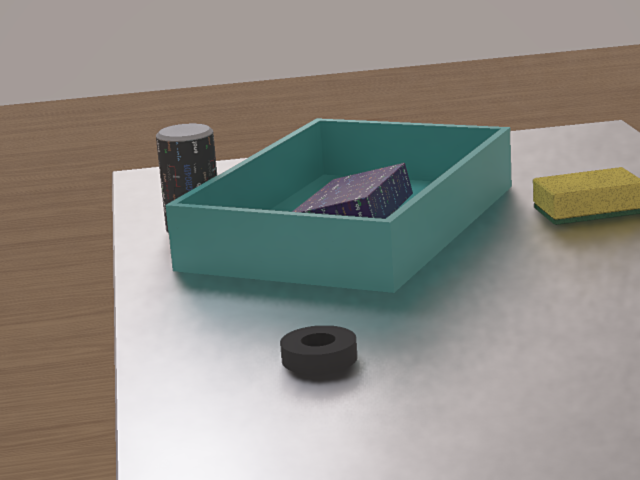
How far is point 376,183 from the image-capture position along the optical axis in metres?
1.617

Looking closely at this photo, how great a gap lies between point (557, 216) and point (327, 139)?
1.192 ft

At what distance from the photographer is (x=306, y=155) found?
1.870m

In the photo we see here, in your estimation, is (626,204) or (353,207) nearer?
(353,207)

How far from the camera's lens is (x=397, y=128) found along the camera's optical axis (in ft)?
6.086

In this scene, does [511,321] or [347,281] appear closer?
[511,321]

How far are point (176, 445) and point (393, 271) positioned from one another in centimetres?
37.4

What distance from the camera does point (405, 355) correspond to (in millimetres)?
1346

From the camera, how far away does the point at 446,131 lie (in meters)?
1.828

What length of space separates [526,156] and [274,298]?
1.862 ft

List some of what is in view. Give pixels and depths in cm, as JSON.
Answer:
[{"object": "sponge", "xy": [587, 195], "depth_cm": 166.7}]

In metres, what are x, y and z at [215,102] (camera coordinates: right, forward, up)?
(-0.424, 6.028, 0.558)

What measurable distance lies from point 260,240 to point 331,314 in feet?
0.457

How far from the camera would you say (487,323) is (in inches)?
55.33

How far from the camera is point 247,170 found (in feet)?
5.677

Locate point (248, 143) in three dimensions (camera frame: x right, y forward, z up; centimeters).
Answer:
(-25.8, 536.2, 34.9)

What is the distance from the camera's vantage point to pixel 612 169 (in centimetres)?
173.5

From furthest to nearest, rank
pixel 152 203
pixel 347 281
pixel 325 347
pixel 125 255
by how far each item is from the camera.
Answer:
pixel 152 203 > pixel 125 255 > pixel 347 281 > pixel 325 347
